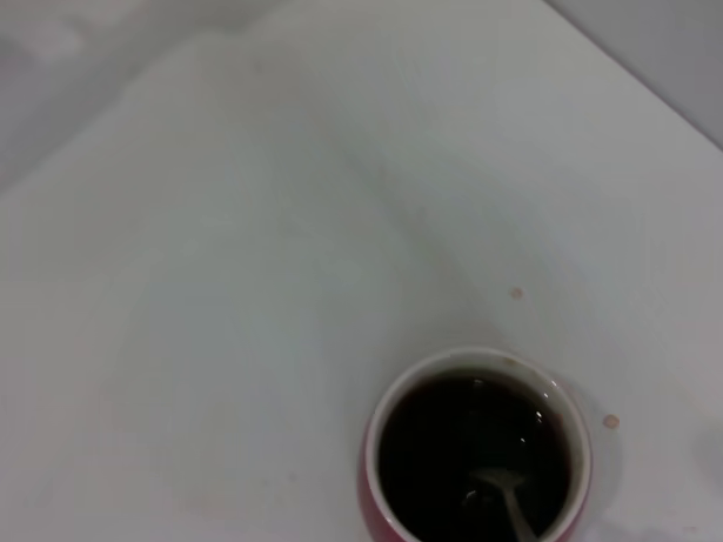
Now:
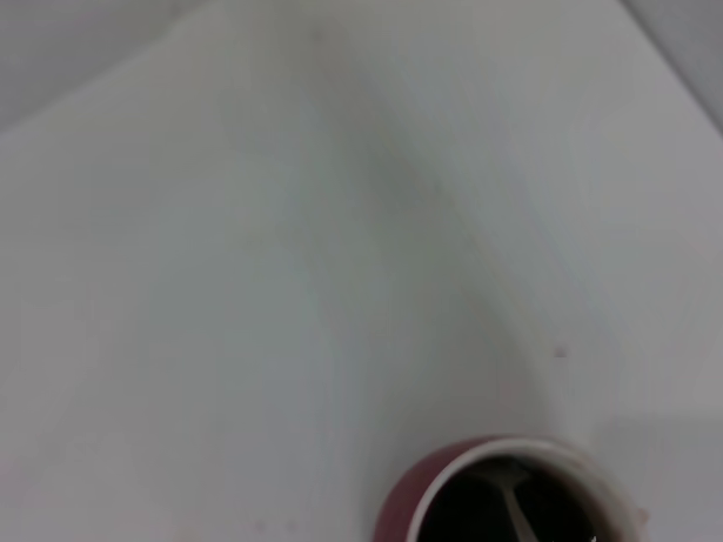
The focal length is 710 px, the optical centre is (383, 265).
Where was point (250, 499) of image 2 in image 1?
[251, 465]
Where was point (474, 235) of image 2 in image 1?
[421, 206]
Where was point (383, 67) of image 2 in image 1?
[320, 78]
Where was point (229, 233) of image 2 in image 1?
[203, 243]
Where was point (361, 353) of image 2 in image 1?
[333, 324]
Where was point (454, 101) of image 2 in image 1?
[387, 95]
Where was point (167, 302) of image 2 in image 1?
[157, 311]
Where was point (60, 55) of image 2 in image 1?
[40, 122]
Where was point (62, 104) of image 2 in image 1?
[47, 161]
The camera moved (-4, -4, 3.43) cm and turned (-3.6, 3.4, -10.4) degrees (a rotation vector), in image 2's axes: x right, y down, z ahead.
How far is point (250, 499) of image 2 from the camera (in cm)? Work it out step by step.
In image 1: (251, 465)
Lens distortion: small
Without the rotation = (251, 465) rotated by (3.6, -3.4, 10.4) degrees = (179, 390)
Shift in y = 390 - 499 = -109 px
Pixels from centre = 390 - 265 = 125 px
Depth = (focal length × move down - pixels from centre × move ahead) / shift = (710 × (-4) - 125 × 3.43) / (-109) = (-2840 - 428.75) / (-109) = -3268.75 / (-109) = 30.0 cm
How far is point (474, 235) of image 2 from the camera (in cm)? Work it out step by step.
In image 1: (421, 206)
Lens distortion: small
Without the rotation = (421, 206) rotated by (3.6, -3.4, 10.4) degrees = (393, 165)
Shift in x = 393 - 474 = -81 px
Pixels from centre = 393 - 383 = 10 px
Depth = (focal length × move right - pixels from centre × move ahead) / shift = (710 × (-4) - 10 × 3.43) / (-81) = (-2840 - 34.3) / (-81) = -2874.3 / (-81) = 35.5 cm
